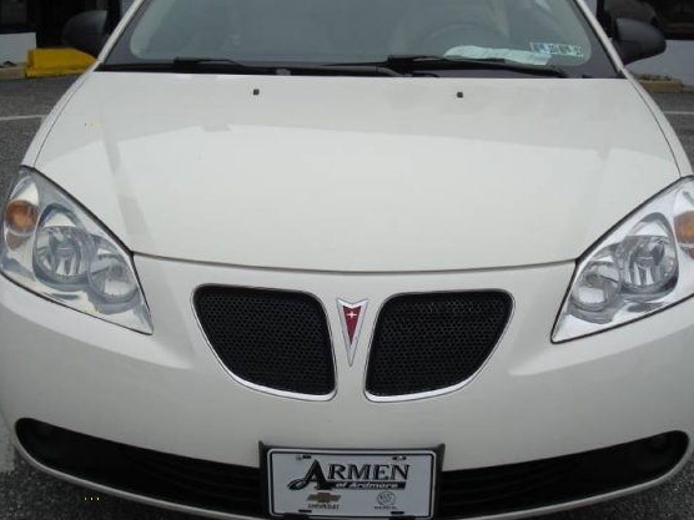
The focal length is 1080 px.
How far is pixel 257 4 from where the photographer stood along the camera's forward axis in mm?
3418

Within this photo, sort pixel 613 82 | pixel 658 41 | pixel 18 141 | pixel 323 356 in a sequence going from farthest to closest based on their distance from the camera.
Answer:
pixel 18 141 → pixel 658 41 → pixel 613 82 → pixel 323 356

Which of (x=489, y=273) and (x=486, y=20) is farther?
(x=486, y=20)

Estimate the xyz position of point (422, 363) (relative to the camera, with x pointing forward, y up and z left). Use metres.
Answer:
(2.13, -0.20, -0.15)

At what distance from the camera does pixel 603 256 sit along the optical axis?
89.1 inches

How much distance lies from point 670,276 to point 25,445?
1448 mm

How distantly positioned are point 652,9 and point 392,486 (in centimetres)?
1088

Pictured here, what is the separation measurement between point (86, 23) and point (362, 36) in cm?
109

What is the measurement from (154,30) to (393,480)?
186 centimetres

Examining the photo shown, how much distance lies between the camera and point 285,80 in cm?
301

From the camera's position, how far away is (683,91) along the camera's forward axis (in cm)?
1153

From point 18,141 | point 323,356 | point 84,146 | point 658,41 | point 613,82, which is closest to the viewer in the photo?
point 323,356

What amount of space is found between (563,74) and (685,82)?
369 inches

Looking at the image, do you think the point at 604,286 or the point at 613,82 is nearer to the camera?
the point at 604,286

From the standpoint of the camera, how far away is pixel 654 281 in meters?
2.31

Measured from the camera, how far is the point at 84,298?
2251 millimetres

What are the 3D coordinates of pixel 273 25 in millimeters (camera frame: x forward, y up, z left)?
(3345, 730, 227)

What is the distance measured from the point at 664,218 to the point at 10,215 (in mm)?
1471

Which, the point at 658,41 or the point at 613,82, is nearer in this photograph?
the point at 613,82

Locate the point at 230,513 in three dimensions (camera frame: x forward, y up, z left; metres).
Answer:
(2.21, -0.52, 0.24)

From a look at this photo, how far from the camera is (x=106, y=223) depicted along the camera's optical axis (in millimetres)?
2286

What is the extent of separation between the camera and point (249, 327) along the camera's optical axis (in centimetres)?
213

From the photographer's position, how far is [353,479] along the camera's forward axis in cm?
211
